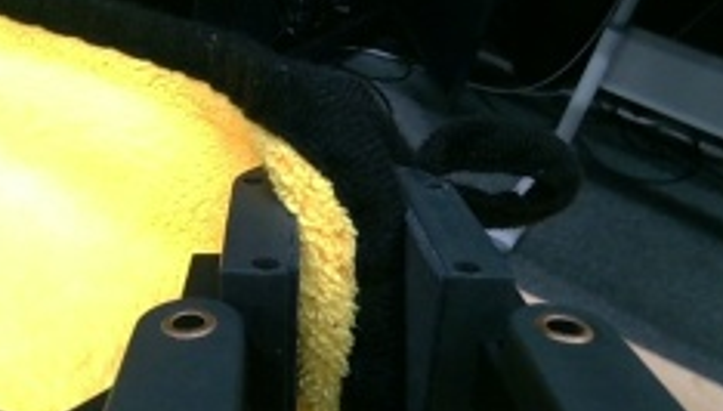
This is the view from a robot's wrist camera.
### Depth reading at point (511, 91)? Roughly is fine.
Roughly 1.88 m

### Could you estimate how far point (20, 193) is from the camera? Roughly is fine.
Roughly 0.12 m

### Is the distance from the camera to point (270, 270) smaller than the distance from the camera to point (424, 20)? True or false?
True

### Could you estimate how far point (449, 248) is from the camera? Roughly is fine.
Roughly 0.08 m

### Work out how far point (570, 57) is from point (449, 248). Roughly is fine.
Roughly 1.88 m

